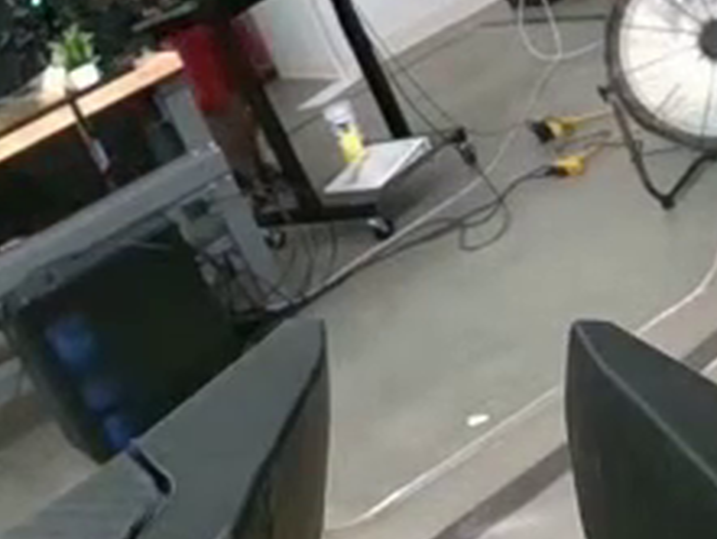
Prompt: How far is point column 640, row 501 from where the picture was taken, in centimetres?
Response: 8.7 cm

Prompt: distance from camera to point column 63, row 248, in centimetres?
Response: 283.2 cm

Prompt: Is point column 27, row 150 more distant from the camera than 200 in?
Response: no

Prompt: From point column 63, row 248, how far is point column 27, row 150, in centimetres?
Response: 27.7 cm

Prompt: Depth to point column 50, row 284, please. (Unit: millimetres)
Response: 2736 mm

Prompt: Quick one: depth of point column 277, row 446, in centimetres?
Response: 7.8 cm

